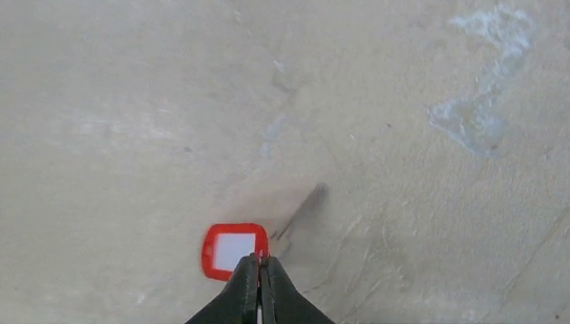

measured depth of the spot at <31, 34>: 0.20 m
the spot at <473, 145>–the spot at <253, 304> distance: 0.13 m
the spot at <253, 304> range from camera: 0.10 m
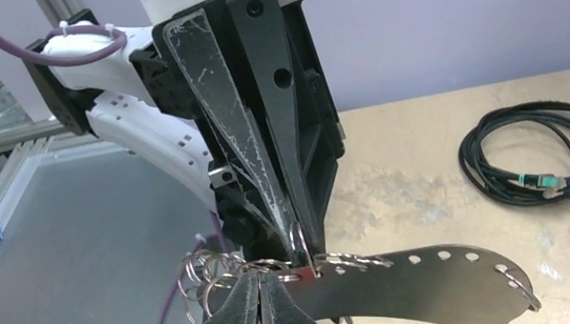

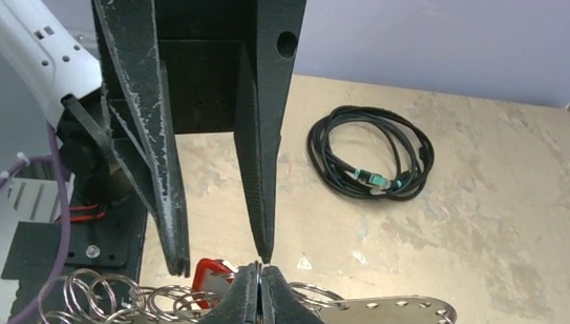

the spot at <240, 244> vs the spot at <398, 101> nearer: the spot at <240, 244>
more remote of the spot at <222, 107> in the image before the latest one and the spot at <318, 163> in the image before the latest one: the spot at <318, 163> in the image before the latest one
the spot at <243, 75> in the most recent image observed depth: 0.19 m
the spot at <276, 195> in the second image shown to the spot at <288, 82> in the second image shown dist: 0.05 m
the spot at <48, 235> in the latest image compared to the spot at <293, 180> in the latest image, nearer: the spot at <48, 235> in the latest image
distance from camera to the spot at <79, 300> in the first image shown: 0.20 m
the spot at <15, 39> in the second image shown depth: 0.73 m
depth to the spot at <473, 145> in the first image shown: 0.19 m
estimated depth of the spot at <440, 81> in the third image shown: 0.81 m
